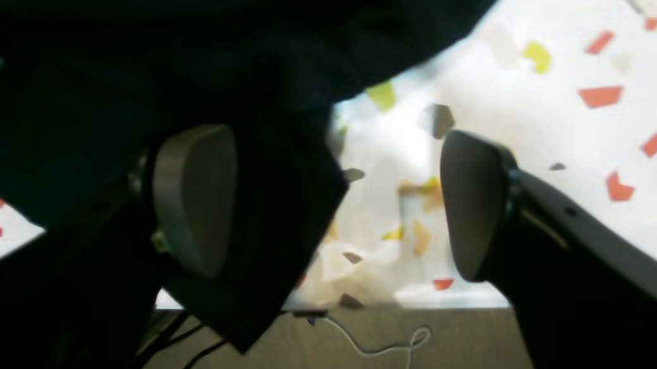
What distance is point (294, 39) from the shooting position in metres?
0.119

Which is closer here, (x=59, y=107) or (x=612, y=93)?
(x=612, y=93)

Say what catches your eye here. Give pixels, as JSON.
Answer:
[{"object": "cable", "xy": [368, 353]}]

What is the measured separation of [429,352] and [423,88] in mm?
897

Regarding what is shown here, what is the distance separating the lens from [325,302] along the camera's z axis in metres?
0.153

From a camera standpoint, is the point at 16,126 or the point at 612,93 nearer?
the point at 612,93

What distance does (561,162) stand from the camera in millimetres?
131

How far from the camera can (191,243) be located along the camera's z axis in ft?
0.260

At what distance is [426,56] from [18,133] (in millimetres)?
175

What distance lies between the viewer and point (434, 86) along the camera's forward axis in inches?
5.27

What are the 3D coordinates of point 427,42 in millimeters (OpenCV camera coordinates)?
(34, -49, 118)

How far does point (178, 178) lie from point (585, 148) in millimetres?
140

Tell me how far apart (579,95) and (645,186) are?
0.140 ft

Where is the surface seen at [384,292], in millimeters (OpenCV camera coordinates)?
(24, 47, 151)

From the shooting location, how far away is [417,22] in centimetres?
11.1

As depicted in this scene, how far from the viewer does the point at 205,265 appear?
3.29 inches

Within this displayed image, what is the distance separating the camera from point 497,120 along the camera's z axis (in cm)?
13.2
